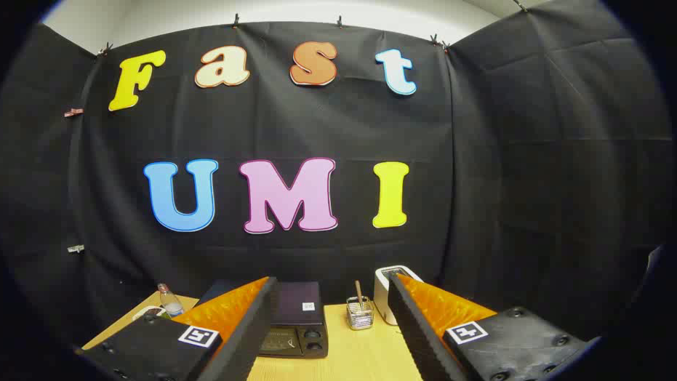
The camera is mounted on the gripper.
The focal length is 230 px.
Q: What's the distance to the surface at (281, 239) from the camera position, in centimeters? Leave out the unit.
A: 82.7
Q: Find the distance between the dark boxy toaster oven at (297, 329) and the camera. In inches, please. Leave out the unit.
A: 18.6
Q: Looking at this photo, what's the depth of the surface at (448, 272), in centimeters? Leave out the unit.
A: 99.6
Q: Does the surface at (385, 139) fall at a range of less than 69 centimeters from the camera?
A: Nope
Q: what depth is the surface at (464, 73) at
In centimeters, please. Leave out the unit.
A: 92.5
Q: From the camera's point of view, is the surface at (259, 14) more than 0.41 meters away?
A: Yep
